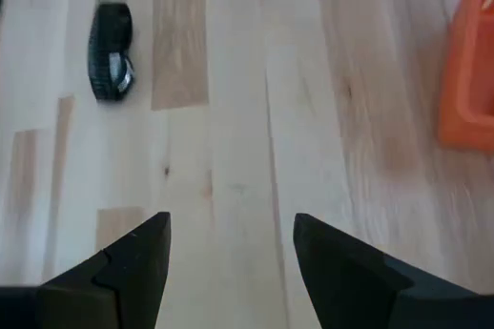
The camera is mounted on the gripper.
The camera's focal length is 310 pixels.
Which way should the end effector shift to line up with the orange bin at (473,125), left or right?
right

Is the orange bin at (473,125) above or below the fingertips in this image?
above

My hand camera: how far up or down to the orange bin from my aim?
up by 28 millimeters

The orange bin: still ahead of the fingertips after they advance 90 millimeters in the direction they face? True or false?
false

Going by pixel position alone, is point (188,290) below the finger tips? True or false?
true

